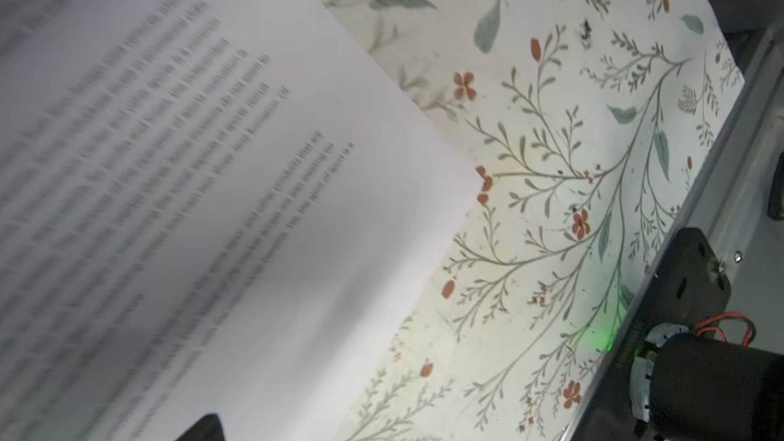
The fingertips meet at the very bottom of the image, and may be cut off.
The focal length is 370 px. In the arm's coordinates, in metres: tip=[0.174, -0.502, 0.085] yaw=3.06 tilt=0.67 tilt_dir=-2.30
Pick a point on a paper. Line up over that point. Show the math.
Paper: at (169, 225)
Where the gripper would land: (331, 364)
Offset right in the picture ≈ -0.059 m
Offset up in the picture ≈ 0.052 m
Picture right, in the arm's axes = (cos(yaw), sin(yaw)) = (cos(3.06), sin(3.06)) = (-0.997, 0.082)
Picture up, in the arm's axes = (-sin(yaw), cos(yaw)) = (-0.082, -0.997)
Move = offset right * picture right + offset up * picture up = -0.059 * (-0.997, 0.082) + 0.052 * (-0.082, -0.997) = (0.055, -0.057) m
Target = tip + move = (0.174, -0.502) + (0.055, -0.057) = (0.229, -0.559) m
Distance to move = sqrt(0.055^2 + (-0.057)^2) = 0.079 m
Already lined up (within 0.02 m)? 0.079 >= 0.02, so no
